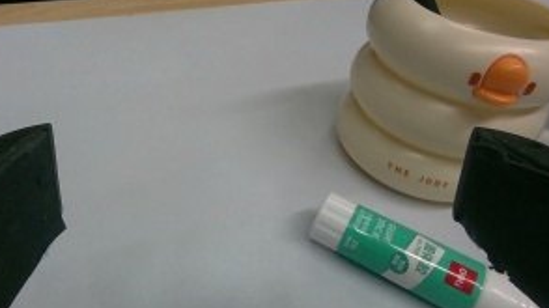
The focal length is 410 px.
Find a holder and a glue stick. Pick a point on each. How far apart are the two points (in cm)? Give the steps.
Holder: at (456, 98), depth ≈ 18.6 cm
Glue stick: at (428, 266), depth ≈ 17.0 cm
Gap across the image ≈ 7.5 cm
Depth gap = 18.6 − 17.0 = 1.6 cm
Total distance = √(gap across the image² + depth gap²) = √(7.5² + 1.6²) = 7.7 cm
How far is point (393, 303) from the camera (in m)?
0.179
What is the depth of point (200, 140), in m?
0.254
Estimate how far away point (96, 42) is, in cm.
34.0
